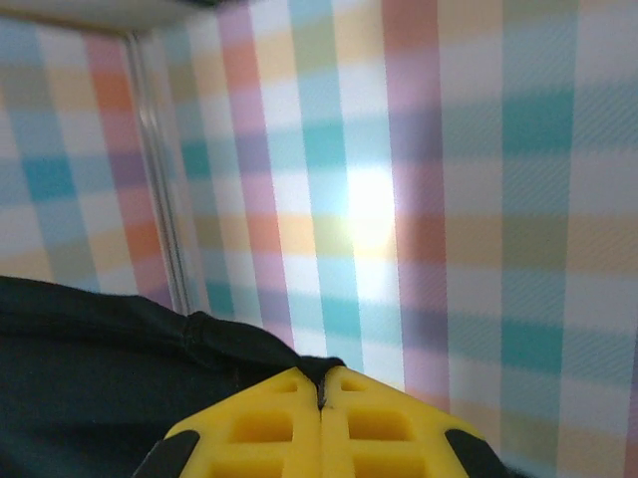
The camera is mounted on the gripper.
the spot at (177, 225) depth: 100.4 cm
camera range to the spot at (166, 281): 102.6 cm
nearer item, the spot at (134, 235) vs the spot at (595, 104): The spot at (595, 104)
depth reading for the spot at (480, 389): 69.6 cm
